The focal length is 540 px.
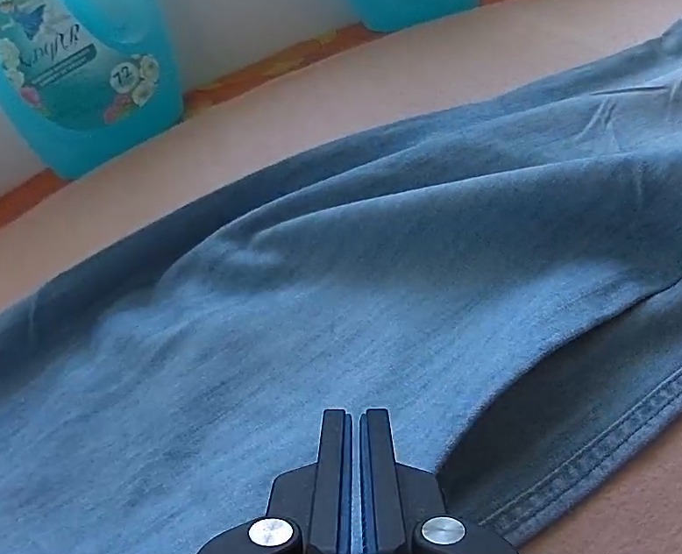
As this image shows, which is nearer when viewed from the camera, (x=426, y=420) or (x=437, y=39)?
(x=426, y=420)

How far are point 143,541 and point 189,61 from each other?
1.491ft

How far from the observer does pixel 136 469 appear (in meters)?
0.192

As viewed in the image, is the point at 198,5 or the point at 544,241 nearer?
the point at 544,241

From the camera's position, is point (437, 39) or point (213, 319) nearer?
point (213, 319)

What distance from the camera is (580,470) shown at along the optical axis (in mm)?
159

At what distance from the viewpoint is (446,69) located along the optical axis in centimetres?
39.7

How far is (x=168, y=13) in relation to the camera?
454 millimetres

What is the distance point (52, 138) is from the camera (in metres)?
0.402

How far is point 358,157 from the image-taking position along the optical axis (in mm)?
305

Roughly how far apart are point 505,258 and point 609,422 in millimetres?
85

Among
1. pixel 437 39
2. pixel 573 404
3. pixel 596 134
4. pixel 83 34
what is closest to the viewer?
pixel 573 404

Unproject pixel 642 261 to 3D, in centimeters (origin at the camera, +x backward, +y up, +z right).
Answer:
(-20.1, 0.7, 12.6)

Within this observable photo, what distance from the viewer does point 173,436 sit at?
0.201m

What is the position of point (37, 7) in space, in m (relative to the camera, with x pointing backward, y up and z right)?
(-0.330, 0.208, -0.236)

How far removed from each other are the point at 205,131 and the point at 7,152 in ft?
0.717

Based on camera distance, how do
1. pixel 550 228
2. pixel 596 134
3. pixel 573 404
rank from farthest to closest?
pixel 596 134
pixel 550 228
pixel 573 404

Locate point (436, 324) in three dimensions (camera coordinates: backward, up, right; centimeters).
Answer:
(-21.5, -1.9, 3.8)

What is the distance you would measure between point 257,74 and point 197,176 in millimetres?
179

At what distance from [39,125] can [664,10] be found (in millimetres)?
606

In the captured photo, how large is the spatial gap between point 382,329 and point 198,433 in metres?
0.085

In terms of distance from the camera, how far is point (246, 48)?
0.508m

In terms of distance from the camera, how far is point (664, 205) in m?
0.198
